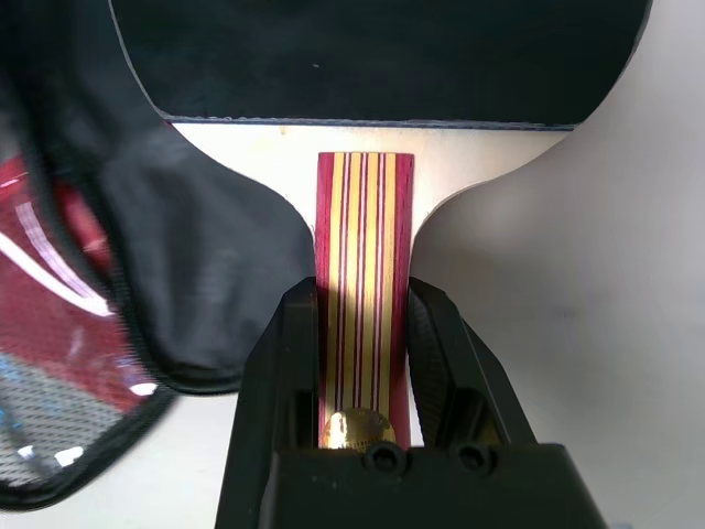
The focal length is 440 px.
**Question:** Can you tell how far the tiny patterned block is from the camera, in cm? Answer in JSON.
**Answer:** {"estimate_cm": null}

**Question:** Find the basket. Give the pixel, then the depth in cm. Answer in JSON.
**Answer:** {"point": null, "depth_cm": null}

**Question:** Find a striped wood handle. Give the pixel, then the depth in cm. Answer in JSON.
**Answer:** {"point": [364, 244], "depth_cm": 12.5}

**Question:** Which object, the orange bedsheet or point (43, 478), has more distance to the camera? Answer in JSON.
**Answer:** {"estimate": null}

